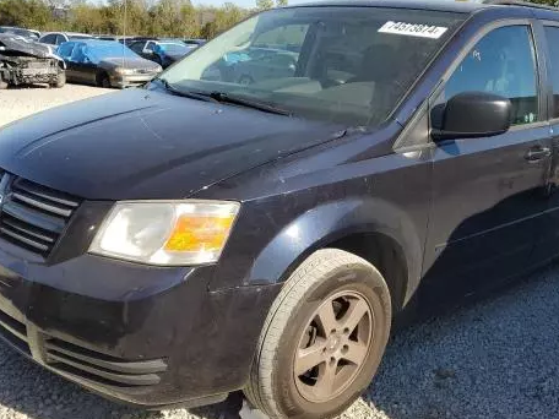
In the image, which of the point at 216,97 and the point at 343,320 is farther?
the point at 216,97

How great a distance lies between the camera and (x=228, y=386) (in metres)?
2.33

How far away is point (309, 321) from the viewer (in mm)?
2427

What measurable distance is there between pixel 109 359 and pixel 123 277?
30 cm

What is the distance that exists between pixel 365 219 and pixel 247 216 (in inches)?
22.2

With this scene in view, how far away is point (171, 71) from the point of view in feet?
12.5

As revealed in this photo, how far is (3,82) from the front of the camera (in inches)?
675

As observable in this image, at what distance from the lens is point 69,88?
18.2m

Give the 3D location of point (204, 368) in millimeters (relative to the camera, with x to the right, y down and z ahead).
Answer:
(-265, 559, 2235)

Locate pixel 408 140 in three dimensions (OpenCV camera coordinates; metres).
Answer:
(0.57, -0.30, 2.72)

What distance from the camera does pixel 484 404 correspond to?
2890 millimetres

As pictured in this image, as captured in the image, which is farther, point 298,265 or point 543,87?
point 543,87

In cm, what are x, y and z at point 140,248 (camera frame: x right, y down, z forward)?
(-48, 13, 217)

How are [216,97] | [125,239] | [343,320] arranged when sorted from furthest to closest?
1. [216,97]
2. [343,320]
3. [125,239]

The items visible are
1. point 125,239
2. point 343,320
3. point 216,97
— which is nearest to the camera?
point 125,239

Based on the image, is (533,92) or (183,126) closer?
(183,126)

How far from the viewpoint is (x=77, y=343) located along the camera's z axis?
2.21 metres

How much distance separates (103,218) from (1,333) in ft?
2.38

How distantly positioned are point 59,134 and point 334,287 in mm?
1358

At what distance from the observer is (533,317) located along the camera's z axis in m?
3.89

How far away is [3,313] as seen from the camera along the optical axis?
2420 mm

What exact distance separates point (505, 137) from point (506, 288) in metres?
1.51

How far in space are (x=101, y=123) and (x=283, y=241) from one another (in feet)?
3.70
